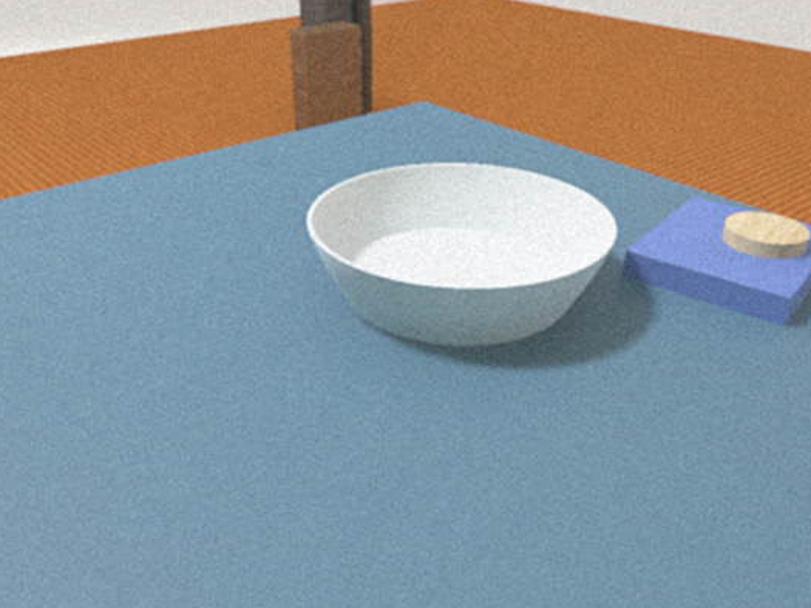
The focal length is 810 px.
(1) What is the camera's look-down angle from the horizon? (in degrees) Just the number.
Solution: 30
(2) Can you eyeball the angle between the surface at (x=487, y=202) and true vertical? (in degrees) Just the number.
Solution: 25
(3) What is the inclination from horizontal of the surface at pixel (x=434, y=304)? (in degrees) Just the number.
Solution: 68
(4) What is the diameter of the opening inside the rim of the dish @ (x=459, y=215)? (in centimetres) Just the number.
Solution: 11
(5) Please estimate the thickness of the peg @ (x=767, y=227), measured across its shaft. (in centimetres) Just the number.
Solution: 3
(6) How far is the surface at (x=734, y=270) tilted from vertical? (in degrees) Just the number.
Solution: 89
